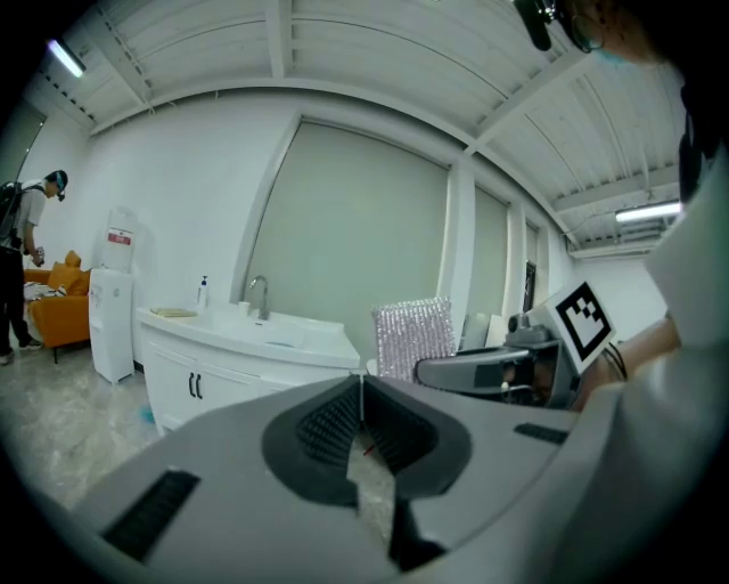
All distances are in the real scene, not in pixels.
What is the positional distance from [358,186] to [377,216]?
0.306m

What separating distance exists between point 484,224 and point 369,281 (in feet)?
5.146

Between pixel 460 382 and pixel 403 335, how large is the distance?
0.227ft

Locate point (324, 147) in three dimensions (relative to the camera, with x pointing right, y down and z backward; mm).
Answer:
(-351, -1269, -1233)

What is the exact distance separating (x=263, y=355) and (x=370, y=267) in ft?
3.199

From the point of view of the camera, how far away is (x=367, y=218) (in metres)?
1.324

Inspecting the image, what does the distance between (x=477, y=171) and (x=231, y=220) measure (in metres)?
2.391

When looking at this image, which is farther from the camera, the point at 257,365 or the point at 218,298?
the point at 218,298

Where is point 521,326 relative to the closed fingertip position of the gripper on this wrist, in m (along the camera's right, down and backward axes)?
(0.163, -0.015, -0.038)

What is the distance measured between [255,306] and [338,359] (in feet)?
2.832

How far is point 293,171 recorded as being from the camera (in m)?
1.179

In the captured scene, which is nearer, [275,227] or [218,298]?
[218,298]

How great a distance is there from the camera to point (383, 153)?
136.5 cm

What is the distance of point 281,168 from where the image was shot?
3.791 feet

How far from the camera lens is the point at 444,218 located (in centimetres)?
151.4

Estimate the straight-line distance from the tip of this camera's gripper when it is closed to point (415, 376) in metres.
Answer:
0.066

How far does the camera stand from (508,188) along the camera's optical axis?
5.152ft

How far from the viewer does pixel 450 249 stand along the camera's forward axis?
1.433m

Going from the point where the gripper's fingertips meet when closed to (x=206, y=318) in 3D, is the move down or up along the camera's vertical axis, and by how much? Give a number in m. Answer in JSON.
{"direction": "down", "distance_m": 0.095}

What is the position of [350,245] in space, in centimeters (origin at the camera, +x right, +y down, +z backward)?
(-10.5, -35.4, -129.1)

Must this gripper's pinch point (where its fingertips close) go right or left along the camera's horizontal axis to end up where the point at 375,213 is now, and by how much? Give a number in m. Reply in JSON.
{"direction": "right", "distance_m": 0.085}

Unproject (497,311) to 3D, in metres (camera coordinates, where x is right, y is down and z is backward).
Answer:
(1.580, 0.239, -1.739)

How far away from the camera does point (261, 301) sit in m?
1.132

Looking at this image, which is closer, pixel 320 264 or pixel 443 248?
pixel 320 264

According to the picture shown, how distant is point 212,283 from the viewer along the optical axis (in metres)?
0.916

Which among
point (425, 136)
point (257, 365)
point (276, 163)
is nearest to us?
point (257, 365)

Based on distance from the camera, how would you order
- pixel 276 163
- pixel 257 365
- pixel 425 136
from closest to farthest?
pixel 257 365 → pixel 276 163 → pixel 425 136
